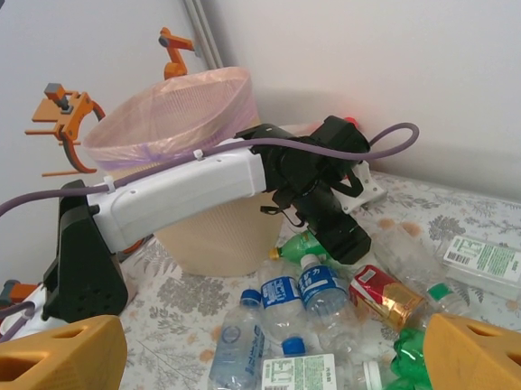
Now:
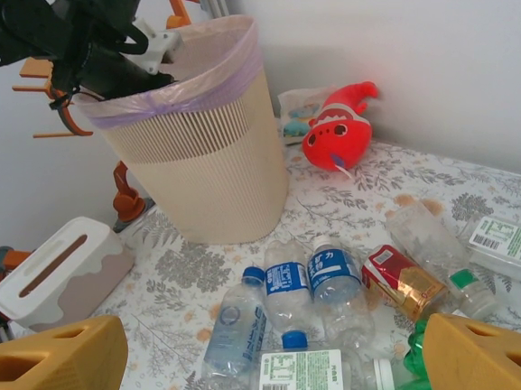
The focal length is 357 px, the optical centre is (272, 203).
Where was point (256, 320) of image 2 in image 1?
[256, 338]
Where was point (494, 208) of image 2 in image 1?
[466, 228]
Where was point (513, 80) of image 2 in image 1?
[474, 115]
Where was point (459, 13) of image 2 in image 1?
[423, 59]
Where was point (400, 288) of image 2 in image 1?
[384, 303]
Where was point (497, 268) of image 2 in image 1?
[469, 281]
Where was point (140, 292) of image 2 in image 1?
[143, 318]
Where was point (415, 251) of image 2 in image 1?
[397, 269]
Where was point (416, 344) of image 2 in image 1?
[402, 350]
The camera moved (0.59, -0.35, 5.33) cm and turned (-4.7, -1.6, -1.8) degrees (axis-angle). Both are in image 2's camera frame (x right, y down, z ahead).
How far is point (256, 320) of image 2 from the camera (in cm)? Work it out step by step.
Same point in image 1: (256, 338)
Lens distortion: small
Corrected for the turn = (256, 338) rotated by (4.7, 1.6, 1.8) degrees = (263, 305)
Parallax in y = 305 - 320 = -15 px
Pixels from centre = 305 - 203 = 102 px
Depth = (focal length × move down - pixels from centre × move ahead) / parallax = (357 × (-0.35) - 102 × 5.33) / (-15) = (-124.95 - 543.66) / (-15) = -668.61 / (-15) = 44.6 cm
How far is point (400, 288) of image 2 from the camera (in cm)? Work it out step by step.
Same point in image 1: (384, 303)
Lens distortion: small
Corrected for the turn = (384, 303) rotated by (4.7, 1.6, 1.8) degrees = (390, 276)
Parallax in y = 276 - 288 = -12 px
Pixels from centre = 276 - 203 = 73 px
Depth = (focal length × move down - pixels from centre × move ahead) / parallax = (357 × (-0.35) - 73 × 5.33) / (-12) = (-124.95 - 389.09) / (-12) = -514.04 / (-12) = 42.8 cm
